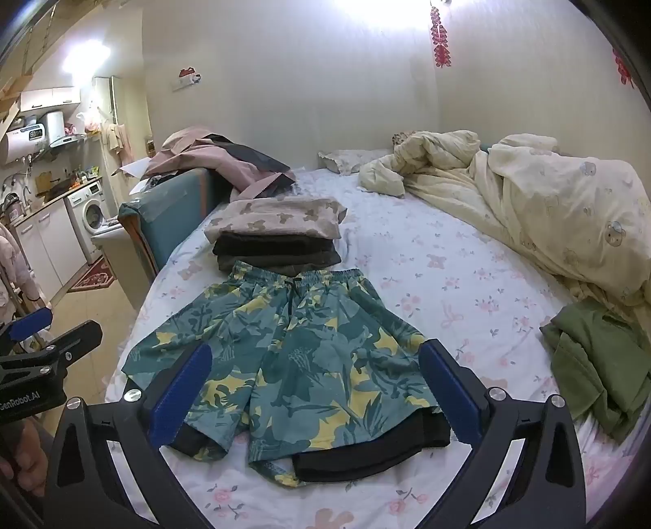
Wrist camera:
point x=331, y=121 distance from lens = 1436mm
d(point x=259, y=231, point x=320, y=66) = 1427mm
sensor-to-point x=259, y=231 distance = 533mm
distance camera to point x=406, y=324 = 374mm
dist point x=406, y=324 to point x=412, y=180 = 813mm
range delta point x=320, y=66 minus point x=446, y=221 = 525mm
